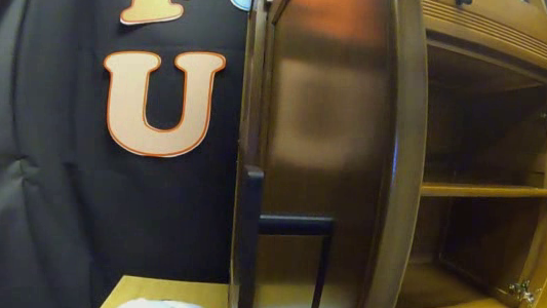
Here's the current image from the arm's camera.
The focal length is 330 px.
Give me the depth of the shoe cabinet @ (478, 101). Answer: 692mm
Give me the depth of the point at (155, 136). Answer: 829mm
Give me the depth of the point at (132, 277). Answer: 784mm
Give me the depth of the point at (376, 285). Answer: 105mm
